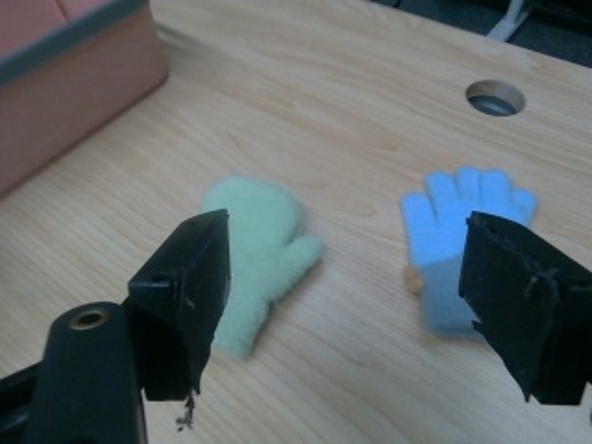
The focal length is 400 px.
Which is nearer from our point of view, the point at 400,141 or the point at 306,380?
the point at 306,380

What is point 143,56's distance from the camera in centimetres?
34.6

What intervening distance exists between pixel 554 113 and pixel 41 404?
38.9 cm

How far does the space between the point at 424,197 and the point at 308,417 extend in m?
0.162

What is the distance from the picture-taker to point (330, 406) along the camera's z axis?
21.2 cm

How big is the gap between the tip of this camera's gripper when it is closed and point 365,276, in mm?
148

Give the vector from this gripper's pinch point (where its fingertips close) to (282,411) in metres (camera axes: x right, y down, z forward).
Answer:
(-0.019, 0.094, 0.100)

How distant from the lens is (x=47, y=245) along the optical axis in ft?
0.932

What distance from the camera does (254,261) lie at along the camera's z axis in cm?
24.4

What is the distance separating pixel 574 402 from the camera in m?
0.071

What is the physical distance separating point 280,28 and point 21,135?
266mm

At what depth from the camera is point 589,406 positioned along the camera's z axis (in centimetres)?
20.2

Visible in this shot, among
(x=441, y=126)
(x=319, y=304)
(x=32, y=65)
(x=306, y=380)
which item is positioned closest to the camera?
(x=306, y=380)

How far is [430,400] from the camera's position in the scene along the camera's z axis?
0.210m

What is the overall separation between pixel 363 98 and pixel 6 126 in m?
0.275

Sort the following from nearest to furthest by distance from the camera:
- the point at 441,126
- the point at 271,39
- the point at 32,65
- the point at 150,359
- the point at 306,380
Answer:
the point at 150,359, the point at 306,380, the point at 32,65, the point at 441,126, the point at 271,39

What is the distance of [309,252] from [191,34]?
0.307 metres

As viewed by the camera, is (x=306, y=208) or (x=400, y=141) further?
(x=400, y=141)

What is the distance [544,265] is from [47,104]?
33.7 cm

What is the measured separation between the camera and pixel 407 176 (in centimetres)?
29.8

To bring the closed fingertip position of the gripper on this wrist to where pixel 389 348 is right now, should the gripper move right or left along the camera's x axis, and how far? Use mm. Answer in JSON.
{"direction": "right", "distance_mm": 41}

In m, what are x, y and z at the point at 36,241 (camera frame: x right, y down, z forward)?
(-0.183, 0.014, 0.286)

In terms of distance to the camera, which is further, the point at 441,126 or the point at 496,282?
the point at 441,126

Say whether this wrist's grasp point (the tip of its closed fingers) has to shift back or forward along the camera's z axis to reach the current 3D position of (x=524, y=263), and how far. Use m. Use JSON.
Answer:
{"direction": "back", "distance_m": 0.038}

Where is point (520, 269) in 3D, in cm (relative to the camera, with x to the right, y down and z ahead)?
(4.3, 0.9, 7.5)

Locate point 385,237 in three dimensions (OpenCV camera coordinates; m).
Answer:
(0.060, 0.011, 0.269)

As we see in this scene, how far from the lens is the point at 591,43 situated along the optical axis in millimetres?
1367
